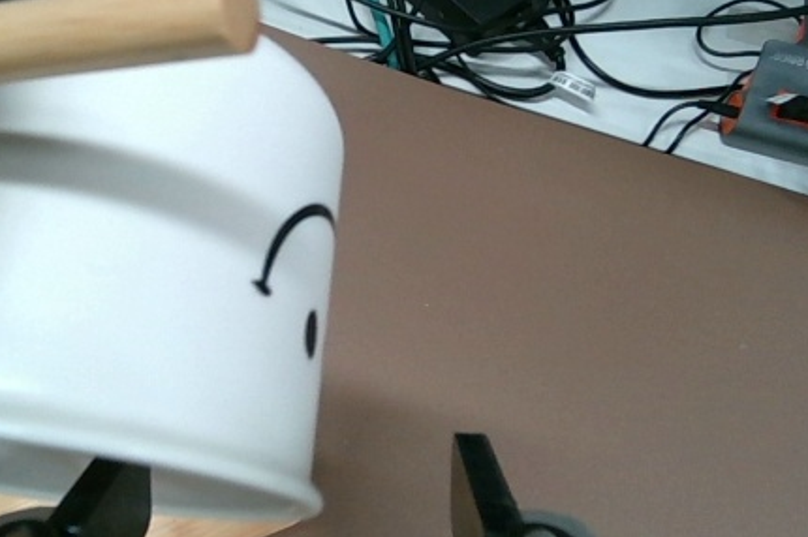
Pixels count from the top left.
[request] If x were measured rightward from the left edge, which of the wooden peg and the image centre would have the higher x, the centre or the object?
[reply] the centre
[request] If rows were numbered upward starting from the bottom edge, which of the cup or the wooden peg would be in a lower-numbered row?
[reply] the cup
[request] With x growing to the right, is centre_x minus the wooden peg's x less than zero?
[reply] no
[request] Moving your eyes downward from the top of the picture, which do you hit first: the cup or the wooden peg?
[reply] the wooden peg
